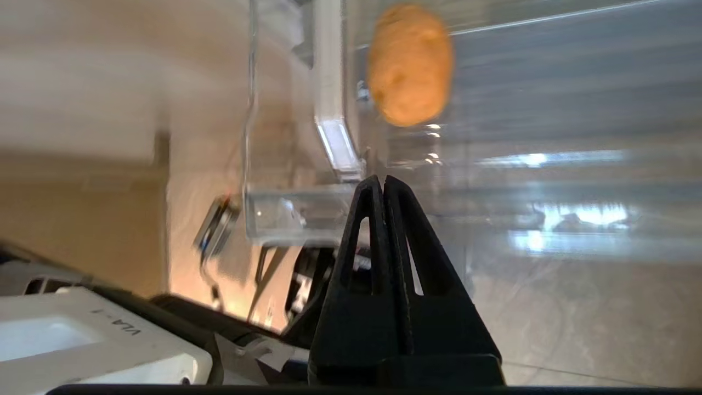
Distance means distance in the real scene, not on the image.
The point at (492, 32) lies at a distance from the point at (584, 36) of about 68 millimetres.
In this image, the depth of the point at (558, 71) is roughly 287 millimetres.
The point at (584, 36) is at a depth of 274 millimetres.
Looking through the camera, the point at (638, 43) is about 262 millimetres away.
